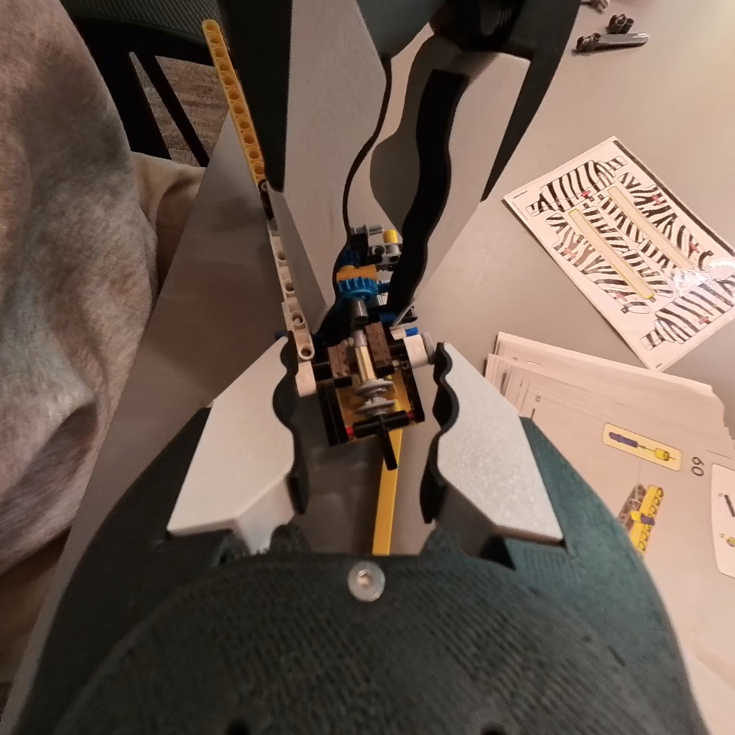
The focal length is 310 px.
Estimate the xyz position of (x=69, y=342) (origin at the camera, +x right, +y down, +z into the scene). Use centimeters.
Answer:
(-16.3, -1.4, 16.9)

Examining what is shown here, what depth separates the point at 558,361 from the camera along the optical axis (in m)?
0.18

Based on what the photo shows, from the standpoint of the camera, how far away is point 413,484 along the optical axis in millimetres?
163

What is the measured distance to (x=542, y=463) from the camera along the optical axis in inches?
2.94

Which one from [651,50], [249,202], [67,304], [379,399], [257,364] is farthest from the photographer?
[651,50]

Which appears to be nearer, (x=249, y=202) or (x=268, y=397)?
(x=268, y=397)

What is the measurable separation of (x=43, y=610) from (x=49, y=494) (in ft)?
0.19

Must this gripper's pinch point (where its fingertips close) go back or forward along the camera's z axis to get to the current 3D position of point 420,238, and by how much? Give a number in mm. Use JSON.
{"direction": "back", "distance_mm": 34}

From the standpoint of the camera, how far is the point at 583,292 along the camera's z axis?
19.4 centimetres

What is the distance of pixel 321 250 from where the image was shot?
0.10 metres

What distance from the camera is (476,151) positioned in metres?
0.10

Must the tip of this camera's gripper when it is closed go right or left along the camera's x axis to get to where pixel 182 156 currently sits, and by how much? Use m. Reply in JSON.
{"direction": "left", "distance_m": 0.630}

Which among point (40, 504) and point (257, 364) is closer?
point (257, 364)

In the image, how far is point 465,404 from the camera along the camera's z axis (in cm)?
9.3

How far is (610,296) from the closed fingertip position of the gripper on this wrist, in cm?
16.0

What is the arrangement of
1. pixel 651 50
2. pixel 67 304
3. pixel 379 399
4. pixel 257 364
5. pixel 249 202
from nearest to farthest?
pixel 257 364
pixel 379 399
pixel 67 304
pixel 249 202
pixel 651 50

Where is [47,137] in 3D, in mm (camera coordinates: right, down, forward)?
(-131, -94, 126)

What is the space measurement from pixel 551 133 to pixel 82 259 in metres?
0.31

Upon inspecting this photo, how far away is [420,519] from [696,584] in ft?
0.43

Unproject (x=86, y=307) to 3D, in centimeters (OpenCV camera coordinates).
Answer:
(-15.1, -3.2, 16.6)

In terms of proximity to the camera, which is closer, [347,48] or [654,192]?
[347,48]

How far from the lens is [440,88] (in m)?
0.09

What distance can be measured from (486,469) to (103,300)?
0.677ft

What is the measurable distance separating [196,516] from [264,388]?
0.139ft

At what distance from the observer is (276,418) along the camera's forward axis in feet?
0.28

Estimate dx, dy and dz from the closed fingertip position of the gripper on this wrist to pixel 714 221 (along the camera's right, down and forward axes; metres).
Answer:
(0.234, -0.084, 0.055)

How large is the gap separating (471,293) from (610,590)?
16.4cm
